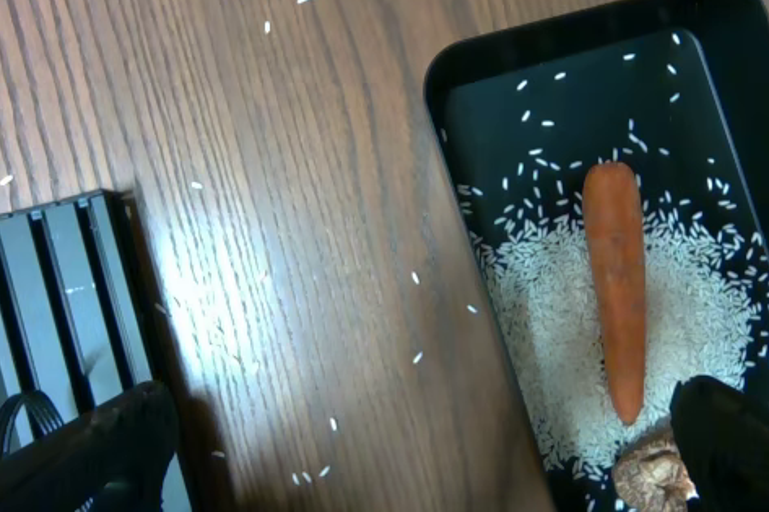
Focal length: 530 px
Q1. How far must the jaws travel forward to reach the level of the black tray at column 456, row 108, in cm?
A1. Something like 20.7 cm.

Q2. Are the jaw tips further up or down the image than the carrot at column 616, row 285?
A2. The jaw tips are further down in the image.

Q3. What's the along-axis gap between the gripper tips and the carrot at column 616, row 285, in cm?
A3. The carrot at column 616, row 285: 15.4 cm.

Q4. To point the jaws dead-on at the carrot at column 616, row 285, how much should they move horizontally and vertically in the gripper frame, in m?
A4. It's 0.097 m to the right and 0.074 m down.

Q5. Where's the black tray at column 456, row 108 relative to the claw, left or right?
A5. Confirmed: right.

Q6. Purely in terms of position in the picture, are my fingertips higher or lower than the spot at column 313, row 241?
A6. The fingertips are lower in the picture.

